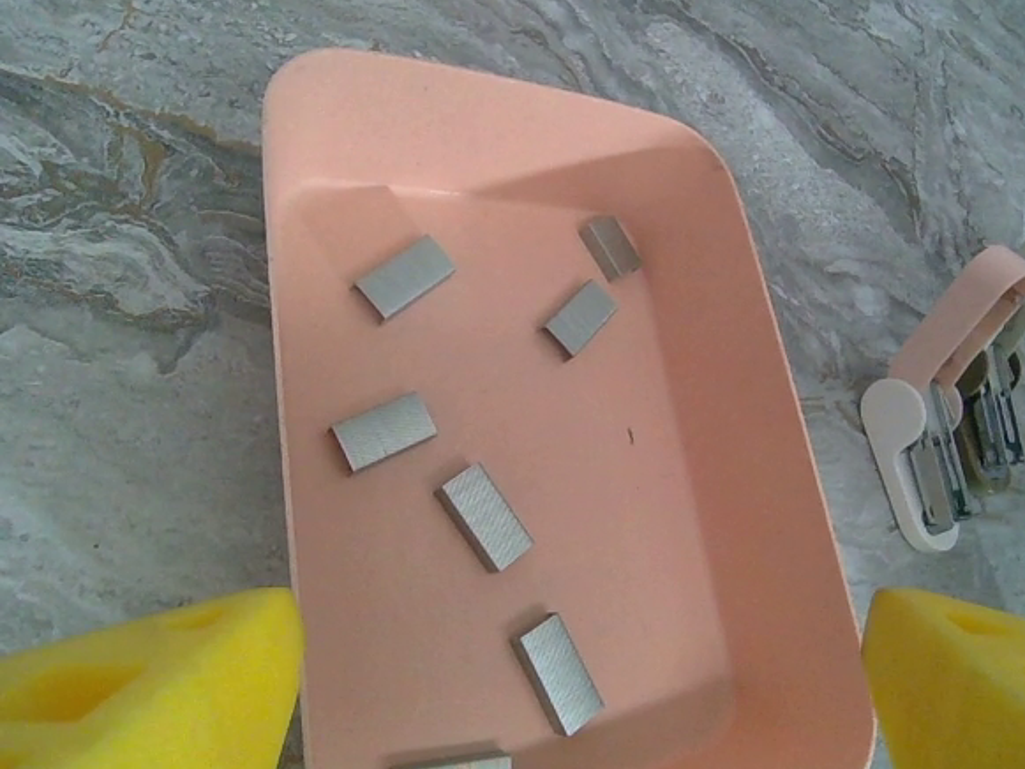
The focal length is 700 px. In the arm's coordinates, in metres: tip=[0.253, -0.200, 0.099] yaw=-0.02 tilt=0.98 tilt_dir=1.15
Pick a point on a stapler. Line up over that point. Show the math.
Stapler: at (969, 314)
Going straight down, the gripper lands at: (404, 650)
Offset right in the picture ~ 0.166 m
Offset up in the picture ~ 0.107 m
Picture right, in the arm's axes = (cos(yaw), sin(yaw)) = (cos(-0.02), sin(-0.02)) = (1.000, -0.020)
Picture up, in the arm's axes = (-sin(yaw), cos(yaw)) = (0.020, 1.000)
Move = offset right * picture right + offset up * picture up = 0.166 * (1.000, -0.020) + 0.107 * (0.020, 1.000) = (0.168, 0.104) m
Goal = tip + move = (0.253, -0.200) + (0.168, 0.104) = (0.421, -0.096) m
Length of the move = sqrt(0.168**2 + 0.104**2) = 0.198 m
Lined up before the move (within 0.02 m)? 0.198 >= 0.02, so no
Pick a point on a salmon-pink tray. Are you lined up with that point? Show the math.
Salmon-pink tray: at (530, 138)
Going straight down, the gripper lands at: (404, 650)
Offset right in the picture ~ 0.012 m
Offset up in the picture ~ 0.132 m
Picture right, in the arm's axes = (cos(yaw), sin(yaw)) = (cos(-0.02), sin(-0.02)) = (1.000, -0.020)
Picture up, in the arm's axes = (-sin(yaw), cos(yaw)) = (0.020, 1.000)
Move = offset right * picture right + offset up * picture up = 0.012 * (1.000, -0.020) + 0.132 * (0.020, 1.000) = (0.015, 0.132) m
Goal = tip + move = (0.253, -0.200) + (0.015, 0.132) = (0.268, -0.068) m
Length of the move = sqrt(0.015**2 + 0.132**2) = 0.133 m
Lined up (within 0.02 m)? 0.133 >= 0.02, so no
